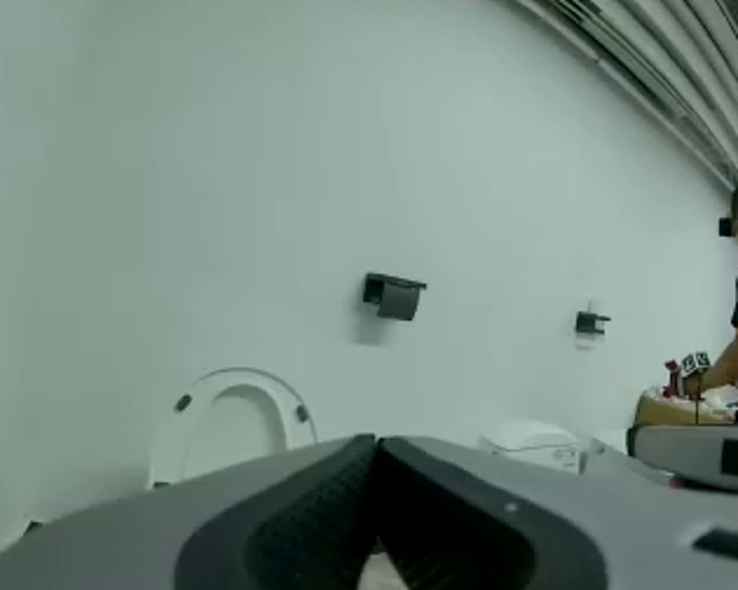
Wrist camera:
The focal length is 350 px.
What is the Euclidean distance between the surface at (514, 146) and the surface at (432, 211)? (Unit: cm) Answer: The distance is about 54.4 cm.
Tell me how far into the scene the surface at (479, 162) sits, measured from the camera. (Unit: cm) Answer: The depth is 132.8 cm.
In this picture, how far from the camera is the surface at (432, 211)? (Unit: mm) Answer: About 1264 mm from the camera.
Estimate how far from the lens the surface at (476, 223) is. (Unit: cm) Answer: 134.1 cm.
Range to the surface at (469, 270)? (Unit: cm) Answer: I'd estimate 134.4 cm.
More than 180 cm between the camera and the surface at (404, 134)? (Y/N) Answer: N
